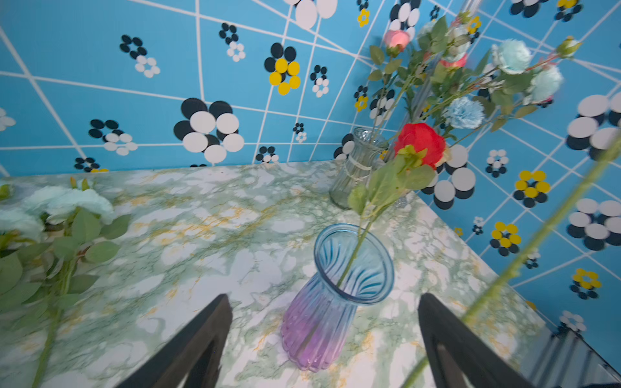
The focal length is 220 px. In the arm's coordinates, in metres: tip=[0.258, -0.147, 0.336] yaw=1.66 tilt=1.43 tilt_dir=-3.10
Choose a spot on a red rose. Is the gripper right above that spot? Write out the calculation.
Red rose: pixel (419, 143)
Where the gripper would land: below the image
Gap right in the image ≈ 0.158 m
Gap up in the image ≈ 0.255 m
Image right, in the arm's axes = (cos(yaw), sin(yaw)) = (cos(1.66), sin(1.66)) = (-0.089, 0.996)
Image up, in the arm's axes = (-sin(yaw), cos(yaw)) = (-0.996, -0.089)
Move = gap right × image right + gap up × image up = 0.158 × (-0.089, 0.996) + 0.255 × (-0.996, -0.089) = (-0.268, 0.135) m
Goal = tip + move = (0.258, -0.147) + (-0.268, 0.135) = (-0.010, -0.012) m
Length of the move = √((-0.268)² + 0.135²) = 0.300 m
Lined up (within 0.02 m)? 0.300 ≥ 0.02, so no
